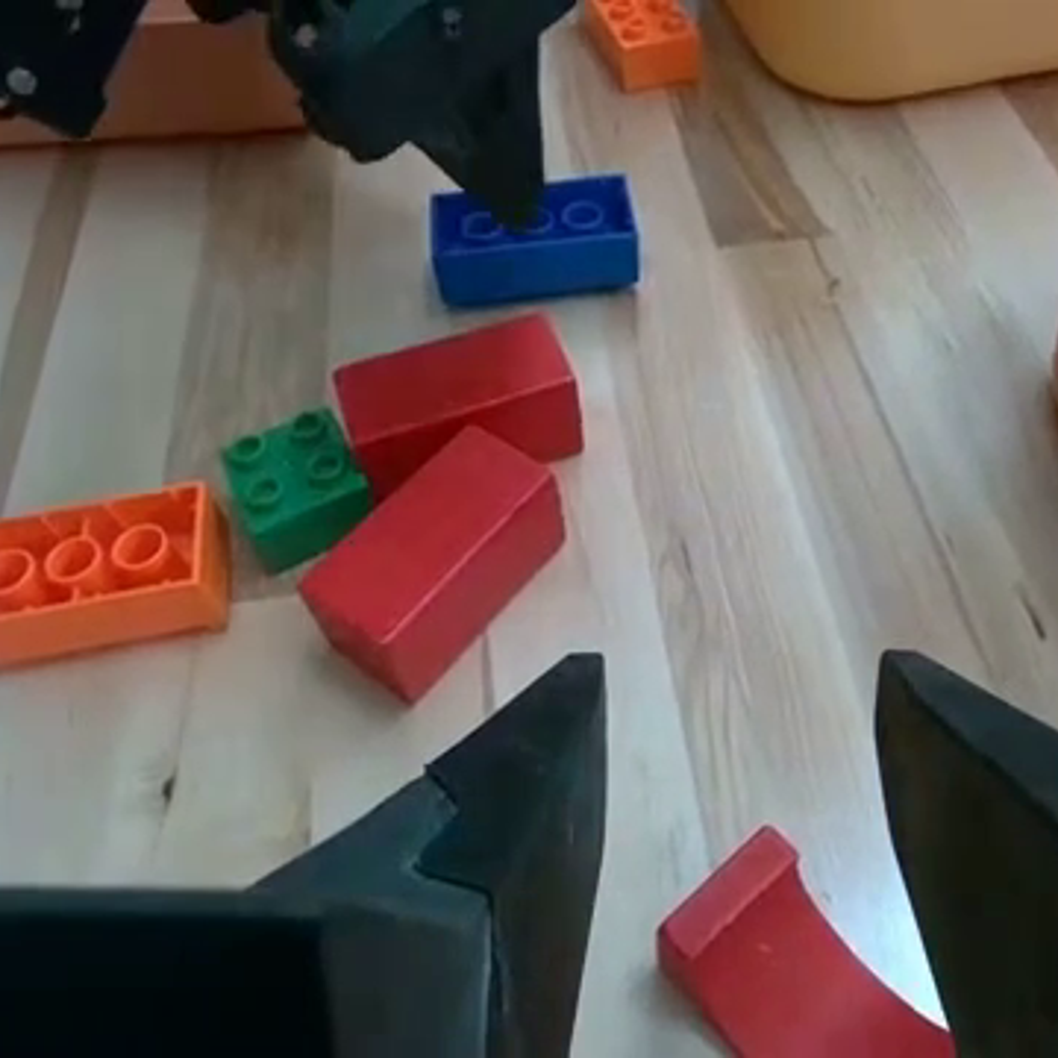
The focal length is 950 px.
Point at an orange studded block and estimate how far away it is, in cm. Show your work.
Position in the image: (98, 574)
Opposite edges: (62, 508), (87, 647)
Apparent size = sqrt((87 - 62)**2 + (647 - 508)**2) = 141 px
Real size ~ 3.6 cm
Distance = focal length * real size / apparent size = 950 * 3.6 / 141 = 24.3 cm
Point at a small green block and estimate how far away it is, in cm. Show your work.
Position in the image: (295, 480)
Opposite edges: (236, 518), (352, 460)
Apparent size = sqrt((352 - 236)**2 + (518 - 460)**2) = 130 px
Real size ~ 3.3 cm
Distance = focal length * real size / apparent size = 950 * 3.3 / 130 = 24.1 cm
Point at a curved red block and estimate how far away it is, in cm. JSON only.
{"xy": [759, 959], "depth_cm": 18.3}
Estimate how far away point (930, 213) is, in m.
0.334
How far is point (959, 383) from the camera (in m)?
0.288
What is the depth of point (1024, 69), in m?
0.365
